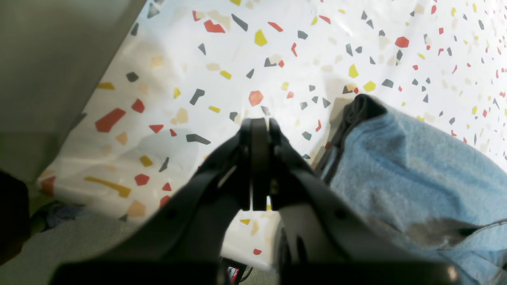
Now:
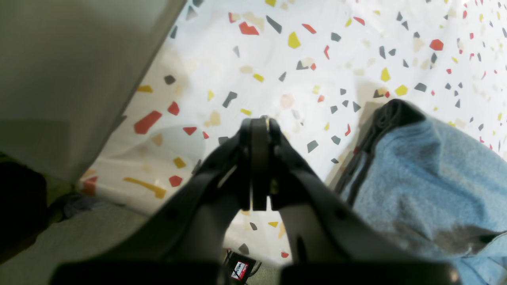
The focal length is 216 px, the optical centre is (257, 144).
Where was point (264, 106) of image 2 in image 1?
[232, 103]
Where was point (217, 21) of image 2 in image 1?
[181, 19]
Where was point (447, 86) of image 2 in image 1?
[414, 82]
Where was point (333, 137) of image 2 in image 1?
[304, 133]
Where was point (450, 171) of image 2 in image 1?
[419, 164]
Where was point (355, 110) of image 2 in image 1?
[325, 106]
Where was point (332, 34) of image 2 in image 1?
[299, 32]
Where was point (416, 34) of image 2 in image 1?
[381, 32]
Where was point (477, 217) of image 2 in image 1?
[453, 209]
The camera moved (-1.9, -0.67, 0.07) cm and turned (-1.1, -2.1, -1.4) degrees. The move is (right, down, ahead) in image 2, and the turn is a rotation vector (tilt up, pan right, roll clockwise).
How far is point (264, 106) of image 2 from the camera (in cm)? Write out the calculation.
Match in image 1: (232, 103)
Lens distortion: small
Corrected for the turn = (232, 103) rotated by (1.1, 2.1, 1.4) degrees = (241, 98)
Parallax in x = 241 − 264 = -23 px
Pixels from centre = 241 − 257 = -16 px
Depth = (focal length × move right − pixels from centre × move ahead) ÷ parallax = (216 × (-1.9) − (-16) × 0.07) ÷ (-23) = (-410.4 − (-1.12)) ÷ (-23) = -409.28 ÷ (-23) = 17.8 cm
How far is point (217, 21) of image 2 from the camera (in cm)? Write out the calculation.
Match in image 1: (181, 19)
Lens distortion: small
Corrected for the turn = (181, 19) rotated by (1.1, 2.1, 1.4) degrees = (192, 13)
Parallax in x = 192 − 217 = -25 px
Pixels from centre = 192 − 257 = -65 px
Depth = (focal length × move right − pixels from centre × move ahead) ÷ parallax = (216 × (-1.9) − (-65) × 0.07) ÷ (-25) = (-410.4 − (-4.55)) ÷ (-25) = -405.85 ÷ (-25) = 16.2 cm
